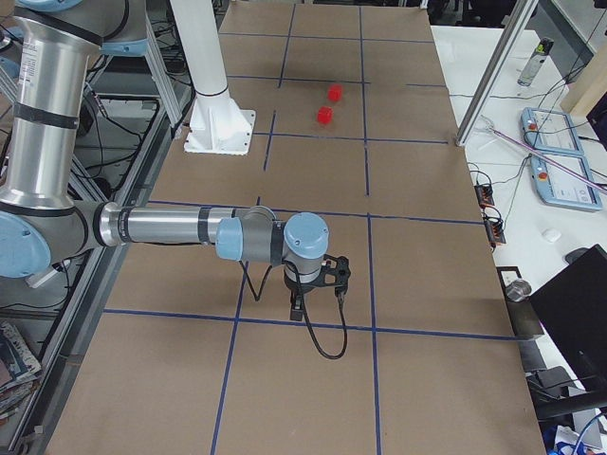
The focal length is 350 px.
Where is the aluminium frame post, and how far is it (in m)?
(521, 15), 1.020 m
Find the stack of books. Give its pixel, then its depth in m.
(20, 373), 1.529 m
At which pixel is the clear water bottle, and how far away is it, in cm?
(534, 64), 178.2 cm
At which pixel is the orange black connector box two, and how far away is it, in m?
(493, 225), 1.298 m
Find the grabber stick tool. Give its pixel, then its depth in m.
(591, 180), 1.426 m
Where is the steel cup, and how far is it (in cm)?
(518, 290), 108.9 cm
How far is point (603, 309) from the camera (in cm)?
77.0
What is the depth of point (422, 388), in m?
0.921
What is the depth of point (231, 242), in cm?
59.5
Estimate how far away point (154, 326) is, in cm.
101.2
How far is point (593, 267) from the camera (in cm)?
77.9
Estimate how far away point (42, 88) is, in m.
0.540
